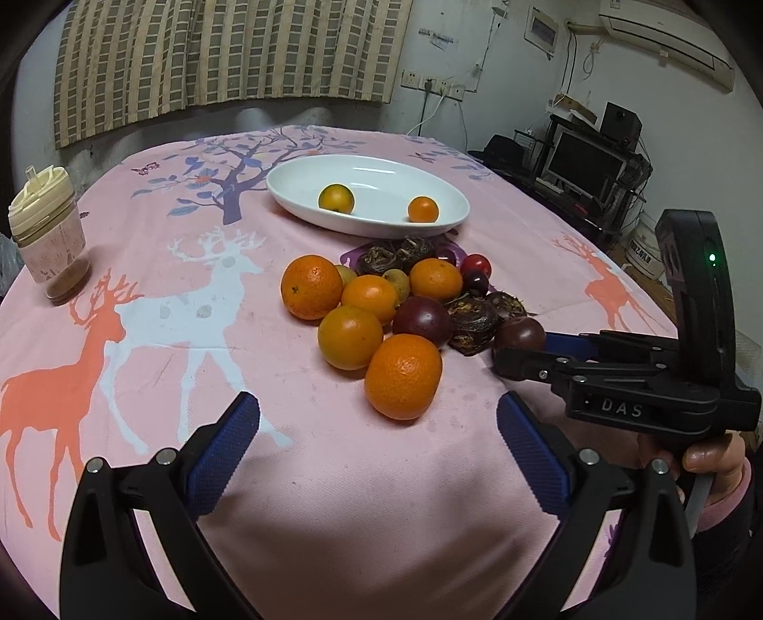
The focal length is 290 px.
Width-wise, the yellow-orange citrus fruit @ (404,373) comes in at 3.5 centimetres.
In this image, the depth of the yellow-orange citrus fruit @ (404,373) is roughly 13.7 centimetres.
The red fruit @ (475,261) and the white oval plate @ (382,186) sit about 22.7 centimetres from each other.
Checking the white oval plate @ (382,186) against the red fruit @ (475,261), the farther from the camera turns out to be the white oval plate.
